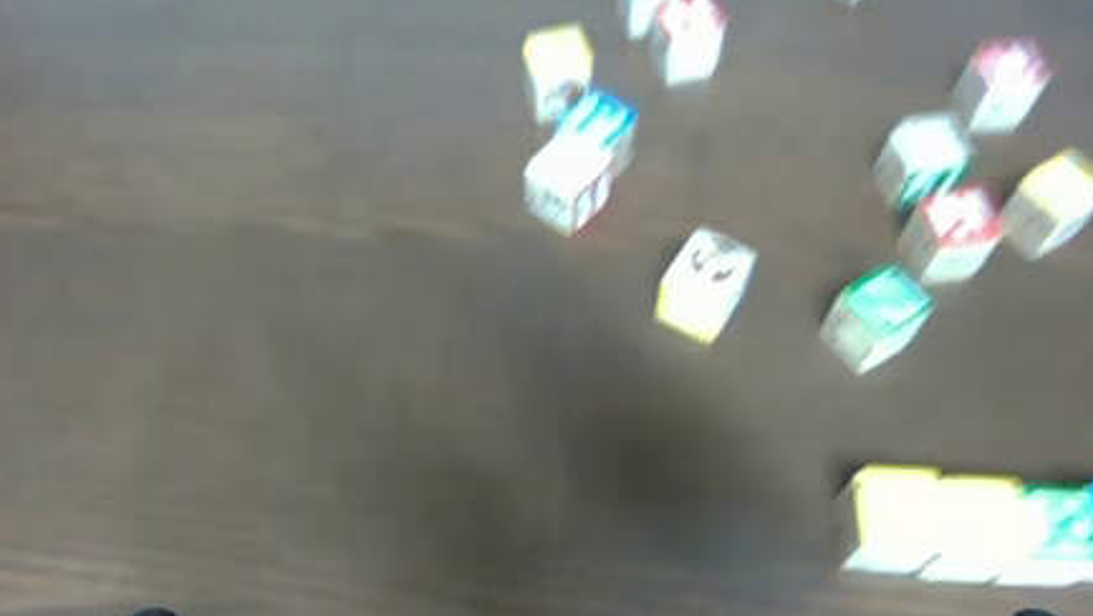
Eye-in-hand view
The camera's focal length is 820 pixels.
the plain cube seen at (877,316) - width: 5cm
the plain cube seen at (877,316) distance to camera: 35cm
